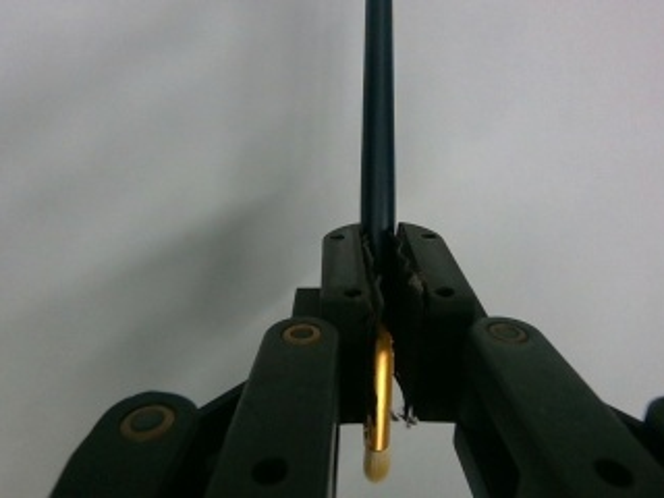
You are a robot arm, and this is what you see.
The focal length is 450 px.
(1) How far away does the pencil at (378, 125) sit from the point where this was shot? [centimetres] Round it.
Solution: approx. 9 cm
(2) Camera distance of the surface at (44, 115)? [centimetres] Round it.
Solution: approx. 14 cm
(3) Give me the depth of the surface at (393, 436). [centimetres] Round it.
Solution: approx. 16 cm
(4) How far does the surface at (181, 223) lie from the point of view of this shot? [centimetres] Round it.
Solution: approx. 14 cm
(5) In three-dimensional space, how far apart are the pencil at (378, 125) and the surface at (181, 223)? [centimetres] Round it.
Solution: approx. 8 cm
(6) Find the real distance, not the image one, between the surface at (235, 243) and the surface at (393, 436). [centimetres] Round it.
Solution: approx. 9 cm
